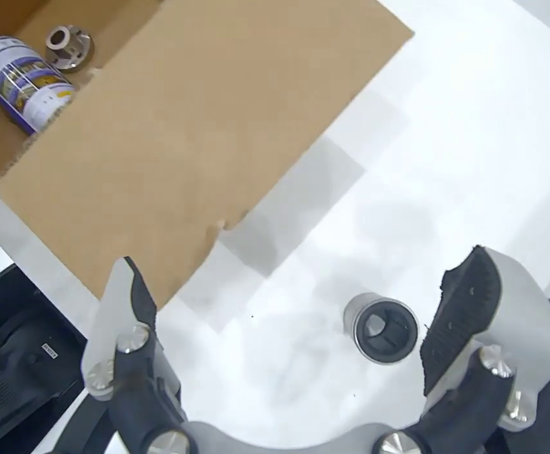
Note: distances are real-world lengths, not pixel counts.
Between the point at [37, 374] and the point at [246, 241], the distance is twenty-six inches.
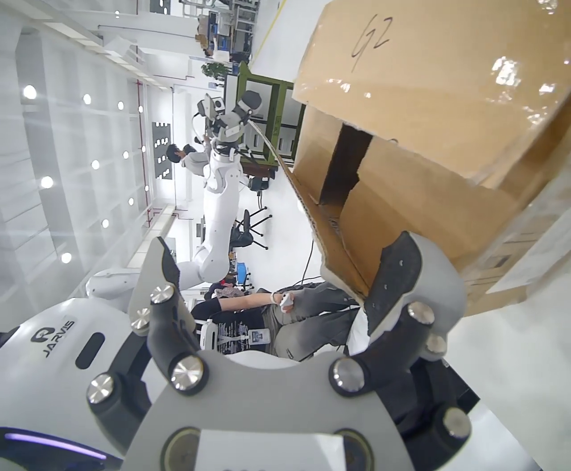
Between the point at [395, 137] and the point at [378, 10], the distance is four inches.
